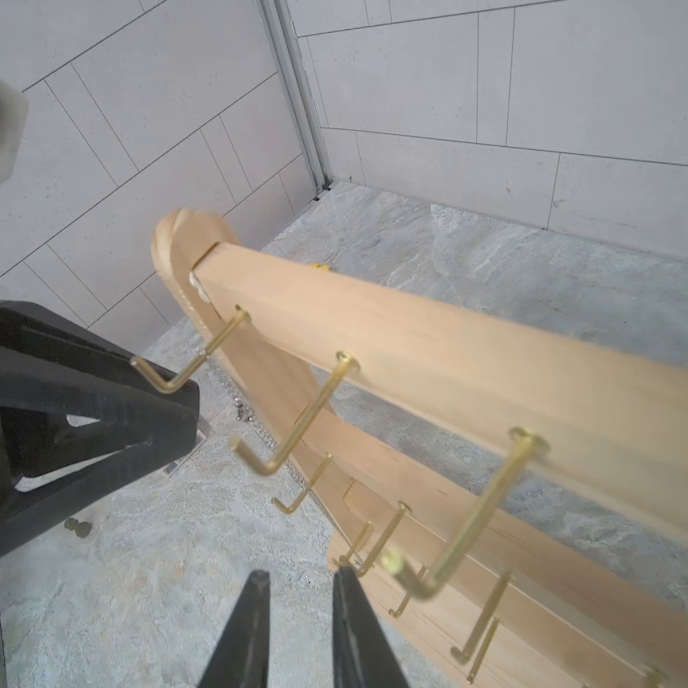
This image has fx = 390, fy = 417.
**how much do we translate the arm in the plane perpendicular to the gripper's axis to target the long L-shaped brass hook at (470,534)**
Needs 3.0 centimeters to the right and 3.2 centimeters up to point at the long L-shaped brass hook at (470,534).

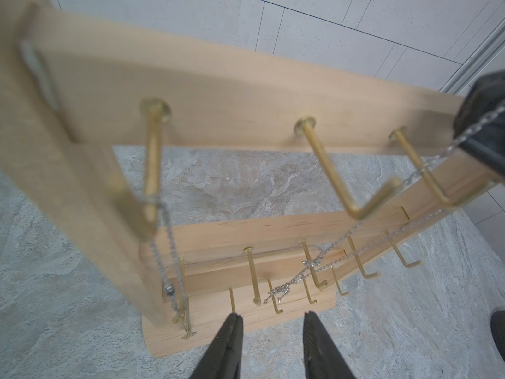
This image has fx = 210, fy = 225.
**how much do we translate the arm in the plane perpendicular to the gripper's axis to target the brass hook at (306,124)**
Needs 0.9 centimeters to the right and 7.8 centimeters up to point at the brass hook at (306,124).

